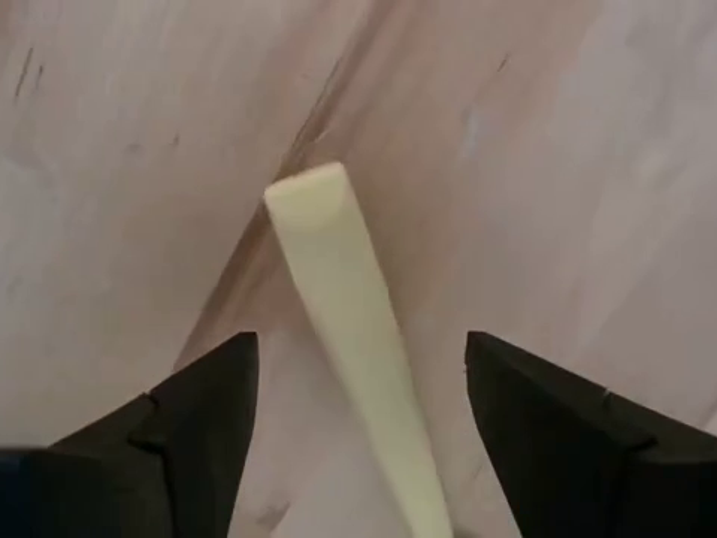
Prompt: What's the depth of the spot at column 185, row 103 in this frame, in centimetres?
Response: That's 10.4 cm.

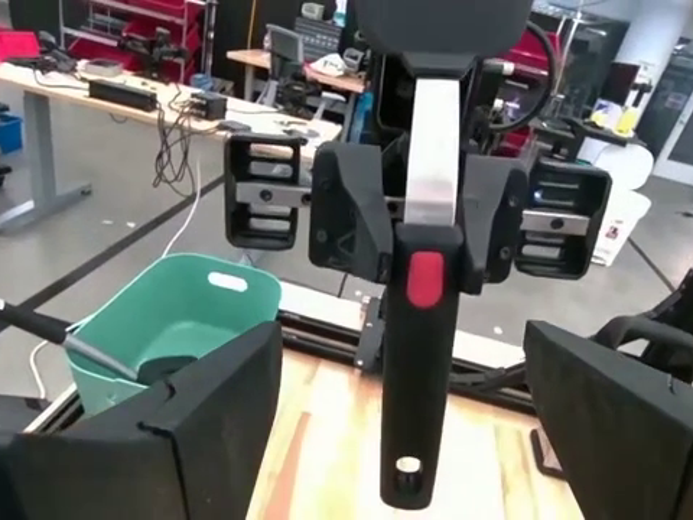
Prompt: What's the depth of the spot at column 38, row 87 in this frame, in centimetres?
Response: That's 196.8 cm.

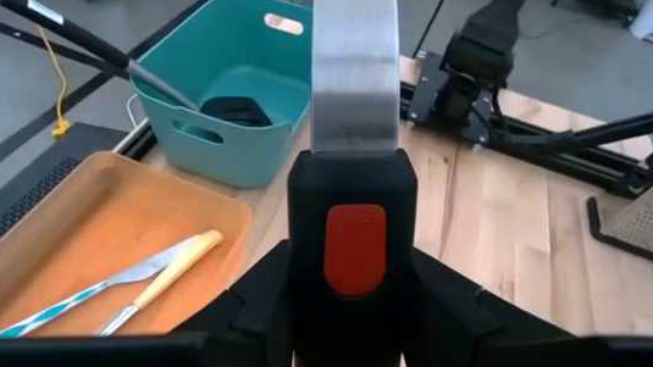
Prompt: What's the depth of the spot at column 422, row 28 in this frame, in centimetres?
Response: That's 269.2 cm.

